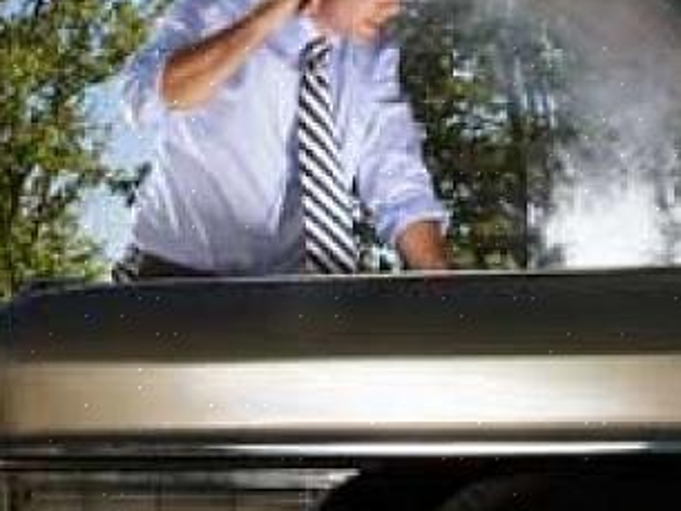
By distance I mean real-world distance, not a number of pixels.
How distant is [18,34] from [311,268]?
31089 millimetres

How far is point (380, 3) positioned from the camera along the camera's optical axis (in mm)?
4445

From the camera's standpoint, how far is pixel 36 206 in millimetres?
35198

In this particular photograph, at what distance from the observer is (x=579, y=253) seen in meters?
6.94

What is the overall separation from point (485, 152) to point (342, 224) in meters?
17.4

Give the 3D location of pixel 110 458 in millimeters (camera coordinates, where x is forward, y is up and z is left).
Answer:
(3575, -303, 342)

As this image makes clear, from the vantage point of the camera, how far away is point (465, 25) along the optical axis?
65.0 ft

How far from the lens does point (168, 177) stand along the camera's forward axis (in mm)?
4522

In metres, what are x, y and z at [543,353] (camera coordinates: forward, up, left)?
(3.45, -0.14, -0.29)

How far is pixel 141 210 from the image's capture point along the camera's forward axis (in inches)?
181

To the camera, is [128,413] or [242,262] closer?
[128,413]

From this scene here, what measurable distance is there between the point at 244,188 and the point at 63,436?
3.36 feet

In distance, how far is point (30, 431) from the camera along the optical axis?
3.63m

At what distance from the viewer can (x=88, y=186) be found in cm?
3491

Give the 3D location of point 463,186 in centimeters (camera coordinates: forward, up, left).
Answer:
(2069, 60, -106)

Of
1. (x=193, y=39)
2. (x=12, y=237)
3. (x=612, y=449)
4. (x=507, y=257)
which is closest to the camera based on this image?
(x=612, y=449)

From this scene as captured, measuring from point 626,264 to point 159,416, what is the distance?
0.73 meters

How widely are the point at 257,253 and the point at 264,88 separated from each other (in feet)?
1.03

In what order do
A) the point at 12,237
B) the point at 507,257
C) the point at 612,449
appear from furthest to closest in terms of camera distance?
the point at 12,237 → the point at 507,257 → the point at 612,449

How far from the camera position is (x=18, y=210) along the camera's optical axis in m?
35.0

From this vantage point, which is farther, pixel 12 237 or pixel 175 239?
pixel 12 237

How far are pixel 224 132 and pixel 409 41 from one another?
670 inches

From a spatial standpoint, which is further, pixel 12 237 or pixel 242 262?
pixel 12 237
